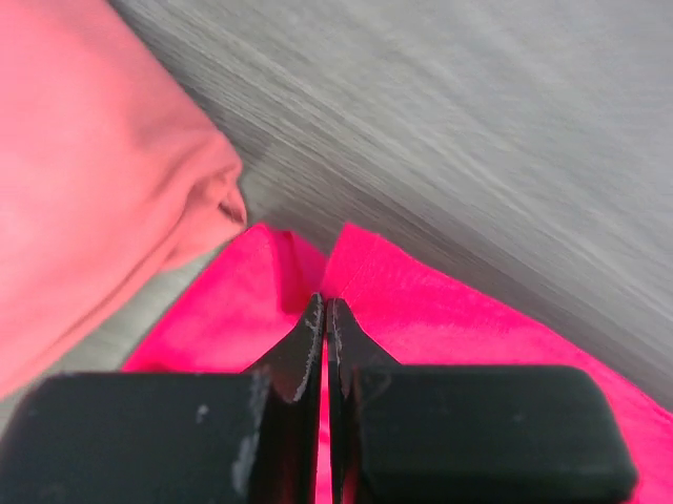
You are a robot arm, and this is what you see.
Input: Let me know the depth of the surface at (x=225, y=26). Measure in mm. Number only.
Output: 192
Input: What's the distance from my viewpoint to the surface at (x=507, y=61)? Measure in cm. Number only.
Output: 22.5
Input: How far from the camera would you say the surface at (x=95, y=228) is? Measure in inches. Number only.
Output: 7.0
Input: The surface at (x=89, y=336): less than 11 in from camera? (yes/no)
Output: yes
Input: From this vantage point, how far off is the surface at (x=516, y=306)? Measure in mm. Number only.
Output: 279
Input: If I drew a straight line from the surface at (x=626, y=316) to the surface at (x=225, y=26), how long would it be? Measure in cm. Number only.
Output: 32.7
